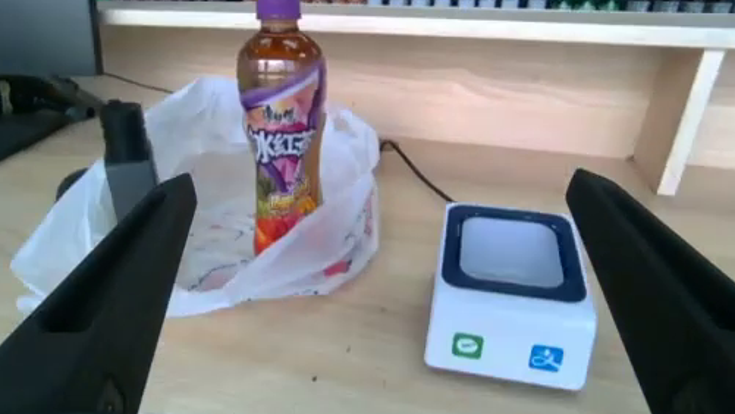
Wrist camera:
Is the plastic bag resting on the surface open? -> Yes, it is open.
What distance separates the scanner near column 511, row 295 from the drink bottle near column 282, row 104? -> 190 mm
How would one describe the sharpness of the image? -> The image is somewhat soft, with fine details appearing slightly blurred.
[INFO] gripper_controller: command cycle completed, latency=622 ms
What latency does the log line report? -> 622 ms
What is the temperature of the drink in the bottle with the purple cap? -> The temperature of the drink cannot be determined from the photo.
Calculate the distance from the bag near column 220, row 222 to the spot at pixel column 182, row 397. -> 205 mm
